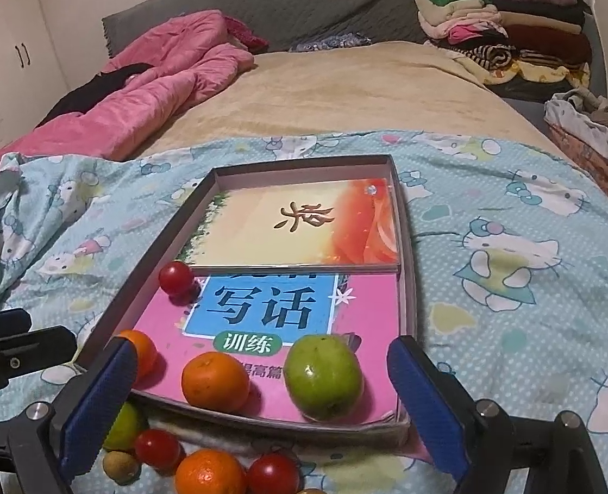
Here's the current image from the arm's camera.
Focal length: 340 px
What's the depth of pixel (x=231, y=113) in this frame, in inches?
The depth is 28.0 in.
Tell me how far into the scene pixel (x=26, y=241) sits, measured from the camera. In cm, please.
34.5 cm from the camera.
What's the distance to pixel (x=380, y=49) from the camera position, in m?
Roughly 1.286 m from the viewpoint.
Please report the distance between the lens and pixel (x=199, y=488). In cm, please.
It's roughly 13.4 cm from the lens.
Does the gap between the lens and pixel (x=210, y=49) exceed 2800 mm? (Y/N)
N.
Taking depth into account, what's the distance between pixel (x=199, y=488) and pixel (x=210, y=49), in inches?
Estimated: 65.3 in.
